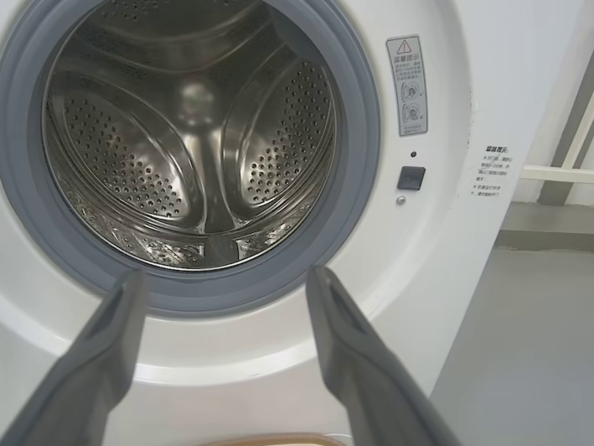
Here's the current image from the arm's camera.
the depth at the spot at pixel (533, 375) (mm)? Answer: roughly 936 millimetres
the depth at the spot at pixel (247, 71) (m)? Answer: roughly 0.680 metres
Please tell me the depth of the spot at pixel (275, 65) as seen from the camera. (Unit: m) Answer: roughly 0.680 metres
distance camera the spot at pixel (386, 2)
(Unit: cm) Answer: roughly 34.3 centimetres
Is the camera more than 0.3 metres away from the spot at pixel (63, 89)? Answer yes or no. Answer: yes
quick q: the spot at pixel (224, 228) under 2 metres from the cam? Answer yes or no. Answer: yes
